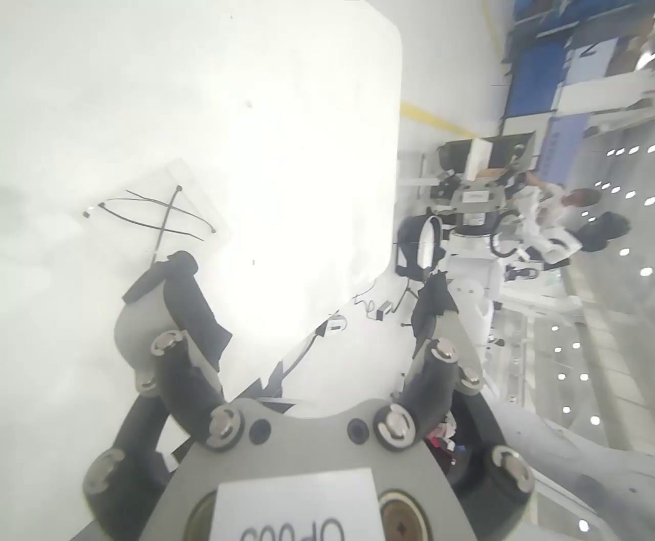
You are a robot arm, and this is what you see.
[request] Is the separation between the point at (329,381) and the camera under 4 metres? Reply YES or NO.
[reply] YES
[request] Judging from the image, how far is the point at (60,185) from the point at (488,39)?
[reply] 4.937 metres
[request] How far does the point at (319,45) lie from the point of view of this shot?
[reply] 0.351 metres
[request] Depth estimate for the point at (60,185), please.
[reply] 0.188 metres
